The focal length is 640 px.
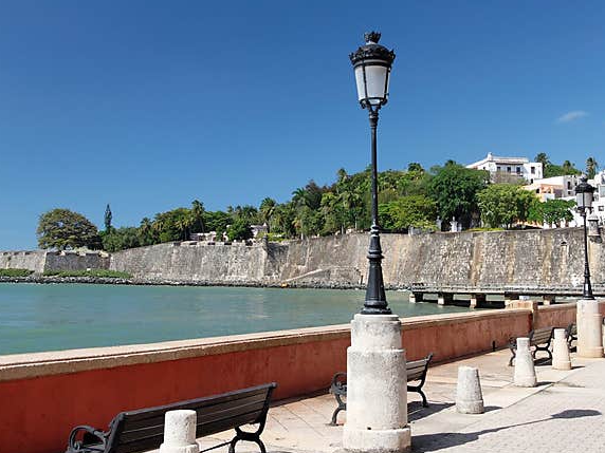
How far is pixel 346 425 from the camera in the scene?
6267mm

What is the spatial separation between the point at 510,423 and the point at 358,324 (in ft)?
8.35

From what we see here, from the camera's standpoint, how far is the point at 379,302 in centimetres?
645

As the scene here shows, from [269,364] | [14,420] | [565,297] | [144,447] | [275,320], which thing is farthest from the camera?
[565,297]

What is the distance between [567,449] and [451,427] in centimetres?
142

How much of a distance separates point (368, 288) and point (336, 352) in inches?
133

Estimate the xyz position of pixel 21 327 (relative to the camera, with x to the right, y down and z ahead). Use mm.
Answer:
(-19625, 7093, 45601)

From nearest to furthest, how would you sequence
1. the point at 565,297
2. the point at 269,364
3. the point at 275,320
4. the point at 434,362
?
1. the point at 269,364
2. the point at 434,362
3. the point at 275,320
4. the point at 565,297

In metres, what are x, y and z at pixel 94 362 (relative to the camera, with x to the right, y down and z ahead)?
(-2.11, 1.38, 6.60)

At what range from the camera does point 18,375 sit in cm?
594

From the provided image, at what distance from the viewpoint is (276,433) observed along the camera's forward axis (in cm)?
723

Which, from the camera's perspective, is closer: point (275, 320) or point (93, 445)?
point (93, 445)

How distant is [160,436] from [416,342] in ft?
25.5

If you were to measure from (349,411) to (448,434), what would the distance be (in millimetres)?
1424

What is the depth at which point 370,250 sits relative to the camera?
6612 millimetres

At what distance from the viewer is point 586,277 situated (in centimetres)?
1584

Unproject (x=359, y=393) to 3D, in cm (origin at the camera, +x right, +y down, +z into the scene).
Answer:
(55, 161, 617)

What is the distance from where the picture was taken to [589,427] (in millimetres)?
7223

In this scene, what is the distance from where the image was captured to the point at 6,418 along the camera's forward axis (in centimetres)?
589

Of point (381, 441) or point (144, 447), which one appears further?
point (381, 441)

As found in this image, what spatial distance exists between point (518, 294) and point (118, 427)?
64.3 metres

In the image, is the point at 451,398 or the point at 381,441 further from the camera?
the point at 451,398

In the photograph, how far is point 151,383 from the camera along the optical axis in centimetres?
712
